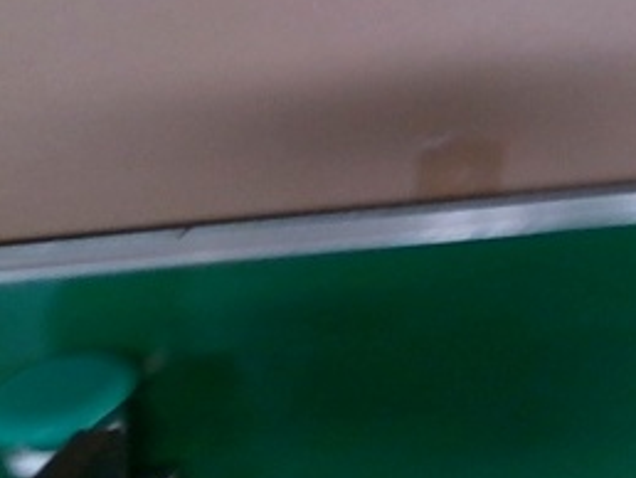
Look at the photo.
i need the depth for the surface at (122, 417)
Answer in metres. Estimated at 0.29 metres.
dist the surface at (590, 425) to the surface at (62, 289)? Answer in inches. Somewhere around 6 inches.
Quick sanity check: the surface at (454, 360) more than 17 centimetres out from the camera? yes
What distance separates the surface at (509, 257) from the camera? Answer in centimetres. 25 centimetres or so.
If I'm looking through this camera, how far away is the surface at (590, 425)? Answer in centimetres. Close to 26 centimetres.
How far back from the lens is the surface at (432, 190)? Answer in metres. Estimated at 0.33 metres.
